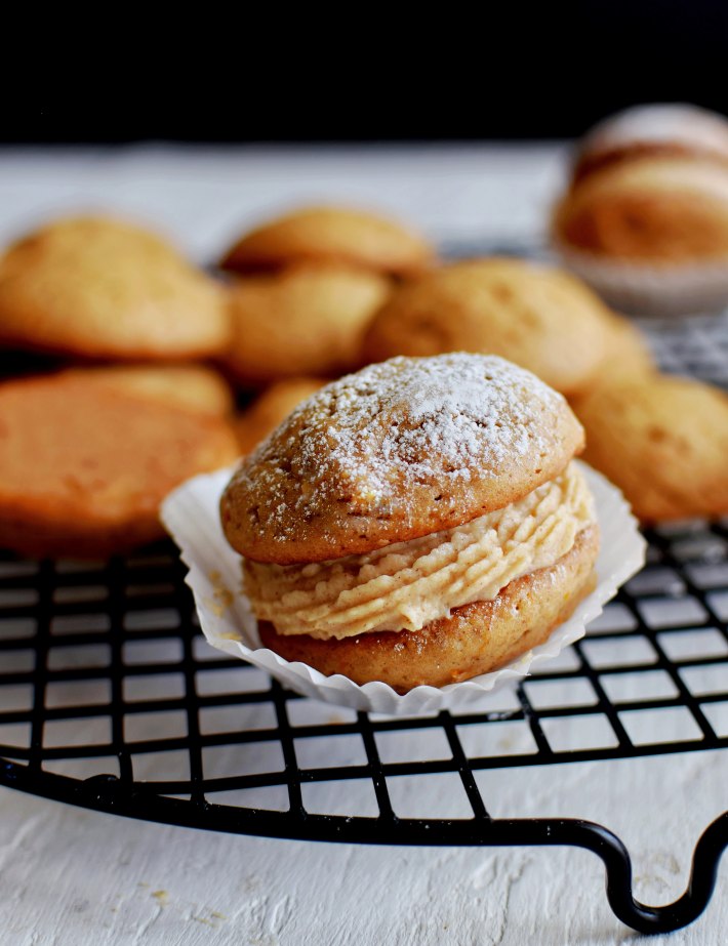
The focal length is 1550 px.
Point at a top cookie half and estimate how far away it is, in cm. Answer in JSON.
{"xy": [399, 457], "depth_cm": 27.0}
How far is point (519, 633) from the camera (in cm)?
27.9
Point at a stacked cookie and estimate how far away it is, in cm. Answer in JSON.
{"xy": [414, 522], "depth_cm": 26.4}
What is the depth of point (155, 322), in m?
0.40
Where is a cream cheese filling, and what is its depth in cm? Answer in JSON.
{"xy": [425, 567], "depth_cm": 27.2}
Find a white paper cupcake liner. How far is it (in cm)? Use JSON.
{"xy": [338, 690], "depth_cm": 28.0}
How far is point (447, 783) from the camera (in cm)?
29.6
